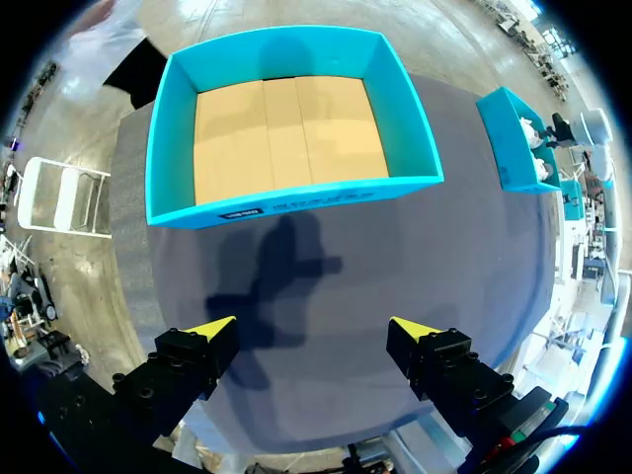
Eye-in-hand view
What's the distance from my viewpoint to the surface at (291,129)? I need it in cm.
33.5
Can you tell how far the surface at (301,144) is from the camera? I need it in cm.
33.8
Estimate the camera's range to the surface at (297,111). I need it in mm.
335
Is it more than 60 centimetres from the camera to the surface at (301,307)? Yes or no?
No.
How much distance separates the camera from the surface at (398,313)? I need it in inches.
14.7
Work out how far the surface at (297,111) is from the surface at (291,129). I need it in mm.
45
